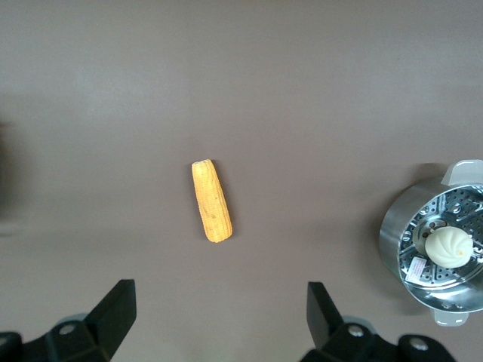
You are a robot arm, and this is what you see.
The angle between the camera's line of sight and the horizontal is 79 degrees.
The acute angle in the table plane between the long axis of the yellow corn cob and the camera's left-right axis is 76 degrees.
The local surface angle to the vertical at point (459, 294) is 8 degrees.
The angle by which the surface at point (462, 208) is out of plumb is 81 degrees.
